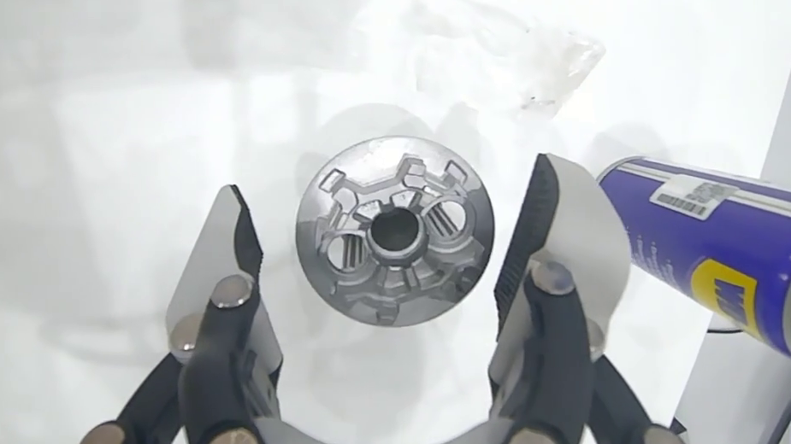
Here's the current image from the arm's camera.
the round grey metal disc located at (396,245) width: 5.4 centimeters
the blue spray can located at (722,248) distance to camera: 11.6 centimeters
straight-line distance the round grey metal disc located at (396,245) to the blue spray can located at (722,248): 9.4 centimeters
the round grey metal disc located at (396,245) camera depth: 11.4 centimeters
